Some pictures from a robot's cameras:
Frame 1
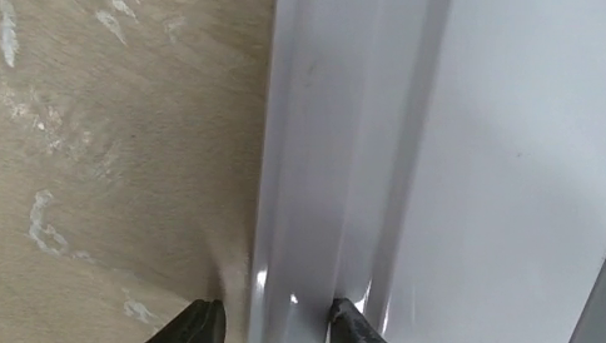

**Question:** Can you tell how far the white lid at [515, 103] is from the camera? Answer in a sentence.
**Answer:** Its depth is about 0.134 meters.

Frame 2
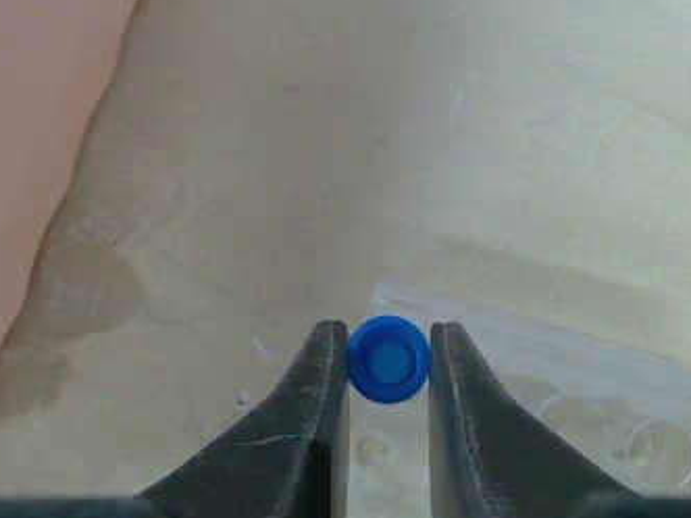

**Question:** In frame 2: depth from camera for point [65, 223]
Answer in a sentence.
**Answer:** The camera is 0.229 meters from point [65, 223].

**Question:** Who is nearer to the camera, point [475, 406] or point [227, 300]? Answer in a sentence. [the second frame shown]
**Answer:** That would be point [475, 406].

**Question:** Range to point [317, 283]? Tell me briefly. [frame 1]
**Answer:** About 0.151 meters from the camera.

